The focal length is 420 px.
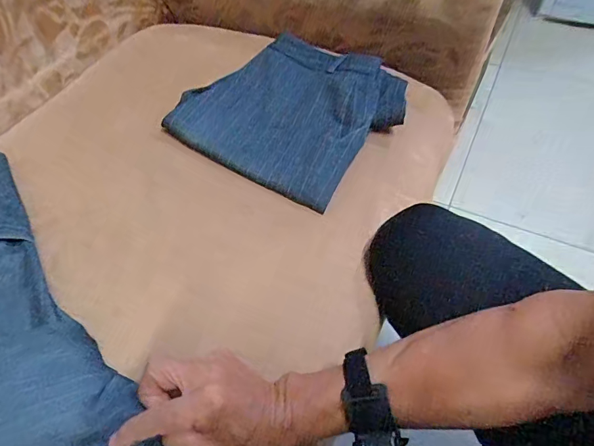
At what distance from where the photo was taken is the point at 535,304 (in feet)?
1.029

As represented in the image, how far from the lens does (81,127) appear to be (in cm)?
62.4

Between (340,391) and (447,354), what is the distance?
0.294 feet

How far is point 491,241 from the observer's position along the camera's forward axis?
48.8 cm

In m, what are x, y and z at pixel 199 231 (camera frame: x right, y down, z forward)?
(-0.120, 0.010, 0.502)

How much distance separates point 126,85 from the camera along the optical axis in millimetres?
682

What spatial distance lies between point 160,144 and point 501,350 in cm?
48.2

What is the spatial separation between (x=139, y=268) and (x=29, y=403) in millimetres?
179

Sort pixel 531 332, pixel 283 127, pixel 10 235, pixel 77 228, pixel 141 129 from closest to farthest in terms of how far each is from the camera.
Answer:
pixel 531 332 → pixel 10 235 → pixel 77 228 → pixel 283 127 → pixel 141 129

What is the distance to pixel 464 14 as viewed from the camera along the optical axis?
2.087ft

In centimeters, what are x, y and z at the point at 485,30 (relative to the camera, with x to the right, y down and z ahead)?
(28.8, -29.6, 66.7)

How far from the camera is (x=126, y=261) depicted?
473mm

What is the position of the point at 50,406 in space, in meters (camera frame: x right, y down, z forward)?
(-0.198, 0.147, 0.321)

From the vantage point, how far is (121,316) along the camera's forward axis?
436 mm

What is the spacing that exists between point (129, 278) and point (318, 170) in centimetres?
26.5

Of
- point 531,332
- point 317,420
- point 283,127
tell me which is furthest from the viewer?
point 283,127

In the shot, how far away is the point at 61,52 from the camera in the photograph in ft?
2.328

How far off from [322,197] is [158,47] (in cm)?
46.2

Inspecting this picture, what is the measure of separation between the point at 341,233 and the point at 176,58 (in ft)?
1.488

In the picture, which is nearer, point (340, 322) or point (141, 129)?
point (340, 322)

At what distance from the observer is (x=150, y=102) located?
653mm

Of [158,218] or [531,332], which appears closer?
[531,332]

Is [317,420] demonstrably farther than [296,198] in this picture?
No
